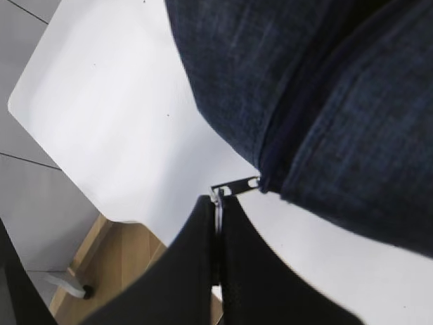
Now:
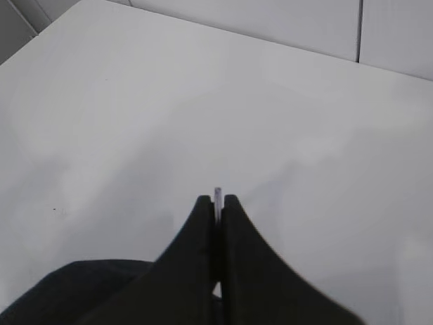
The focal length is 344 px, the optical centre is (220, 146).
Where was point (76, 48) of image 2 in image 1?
out of view
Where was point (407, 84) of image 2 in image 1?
out of view
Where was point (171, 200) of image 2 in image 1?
out of view
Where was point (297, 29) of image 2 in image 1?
out of view
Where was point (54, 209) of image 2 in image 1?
out of view
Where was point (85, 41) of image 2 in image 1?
out of view
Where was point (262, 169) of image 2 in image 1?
out of view
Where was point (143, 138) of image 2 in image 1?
out of view
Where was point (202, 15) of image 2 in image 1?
out of view
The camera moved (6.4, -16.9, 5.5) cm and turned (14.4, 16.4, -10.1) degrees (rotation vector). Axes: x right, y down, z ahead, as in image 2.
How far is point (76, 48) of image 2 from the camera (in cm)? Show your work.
Match in image 1: out of view, so can't triangulate
Depth ≈ 56.7 cm
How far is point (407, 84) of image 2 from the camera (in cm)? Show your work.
Match in image 1: out of view, so can't triangulate
Depth ≈ 33.5 cm
